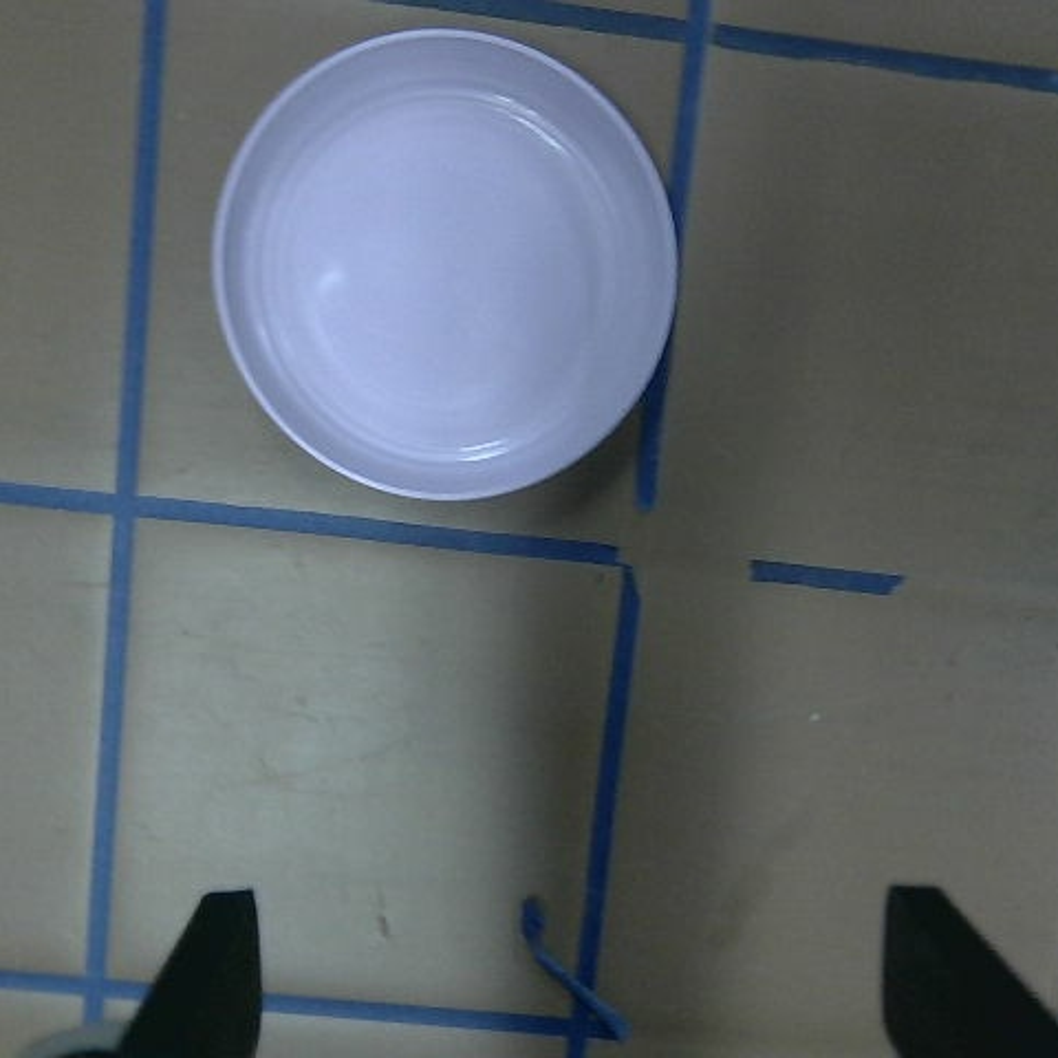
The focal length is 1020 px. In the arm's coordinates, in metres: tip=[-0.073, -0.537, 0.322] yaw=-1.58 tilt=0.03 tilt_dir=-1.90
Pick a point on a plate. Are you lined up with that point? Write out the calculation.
Plate: pixel (444, 247)
Spot straight below the gripper: (507, 574)
Offset right in the image ≈ -0.028 m
Offset up in the image ≈ 0.152 m
Image right, in the arm's axes = (cos(yaw), sin(yaw)) = (cos(-1.58), sin(-1.58)) = (-0.009, -1.000)
Image up, in the arm's axes = (-sin(yaw), cos(yaw)) = (1.000, -0.009)
Move = offset right × image right + offset up × image up = -0.028 × (-0.009, -1.000) + 0.152 × (1.000, -0.009) = (0.152, 0.027) m
Target = tip + move = (-0.073, -0.537) + (0.152, 0.027) = (0.079, -0.510) m
Length of the move = √(0.152² + 0.027²) = 0.154 m
Lined up (within 0.02 m)? 0.154 ≥ 0.02, so no
